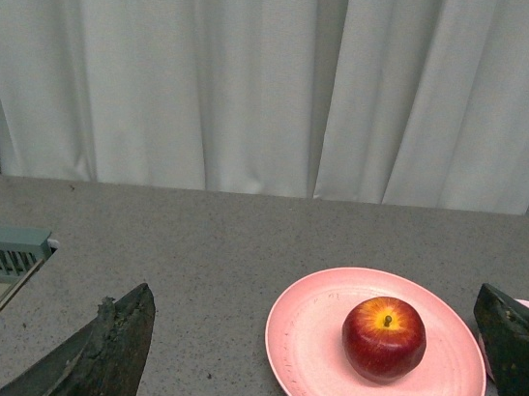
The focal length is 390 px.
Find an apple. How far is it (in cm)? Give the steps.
Position in the image: (384, 331)
Edge pixels: (346, 357), (421, 319)
Size in pixels = √((421 - 346)² + (357 - 319)²) = 84 px
Real size ≈ 8.1 cm
Depth = focal length · real size / size in pixels = 390 · 8.1 / 84 = 37.6 cm
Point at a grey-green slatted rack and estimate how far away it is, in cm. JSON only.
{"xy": [3, 254], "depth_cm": 58.8}
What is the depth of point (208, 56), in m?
0.603
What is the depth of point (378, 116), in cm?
63.1
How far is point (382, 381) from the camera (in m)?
0.385
